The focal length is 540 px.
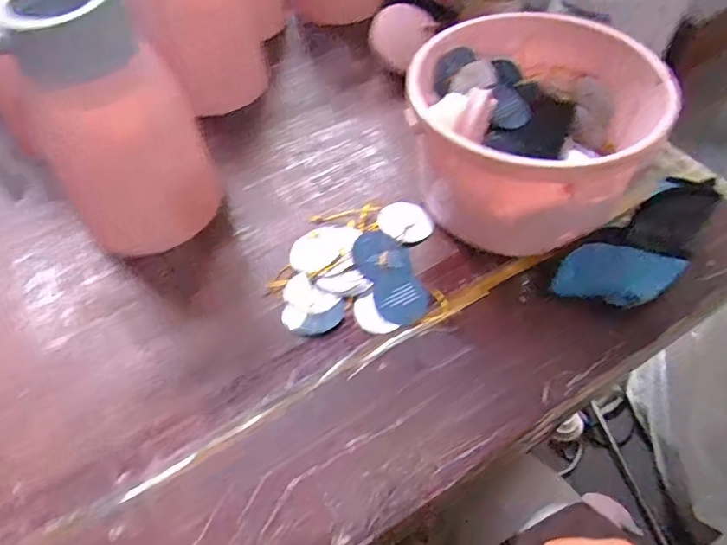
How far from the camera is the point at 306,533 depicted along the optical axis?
0.386 meters

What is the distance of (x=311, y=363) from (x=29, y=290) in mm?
290

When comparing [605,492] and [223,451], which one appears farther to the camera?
[605,492]

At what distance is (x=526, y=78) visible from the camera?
1.909ft

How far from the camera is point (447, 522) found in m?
0.496

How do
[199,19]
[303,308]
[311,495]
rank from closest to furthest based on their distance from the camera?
[311,495], [303,308], [199,19]

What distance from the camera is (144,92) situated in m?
0.501

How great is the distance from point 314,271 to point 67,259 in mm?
253

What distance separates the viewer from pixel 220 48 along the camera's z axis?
0.638m

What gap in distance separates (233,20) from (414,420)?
504 mm

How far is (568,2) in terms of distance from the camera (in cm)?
147.3

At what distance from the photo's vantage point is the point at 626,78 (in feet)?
1.641

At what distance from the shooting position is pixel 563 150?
55.1 centimetres

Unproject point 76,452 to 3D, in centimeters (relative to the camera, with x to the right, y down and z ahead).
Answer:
(-22.9, 14.3, 43.3)

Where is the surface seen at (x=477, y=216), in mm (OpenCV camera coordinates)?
(107, -53, 510)

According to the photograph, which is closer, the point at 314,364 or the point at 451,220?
the point at 314,364

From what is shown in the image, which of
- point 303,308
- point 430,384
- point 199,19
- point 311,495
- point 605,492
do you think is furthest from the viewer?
point 605,492

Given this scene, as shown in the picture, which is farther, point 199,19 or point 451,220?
point 199,19

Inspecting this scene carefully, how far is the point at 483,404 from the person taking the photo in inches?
17.28

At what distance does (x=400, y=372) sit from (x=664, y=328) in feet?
0.785

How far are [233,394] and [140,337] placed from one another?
0.109 meters

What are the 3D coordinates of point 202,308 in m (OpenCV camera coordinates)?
(-0.151, 0.034, 0.510)

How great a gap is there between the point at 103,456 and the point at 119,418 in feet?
0.103
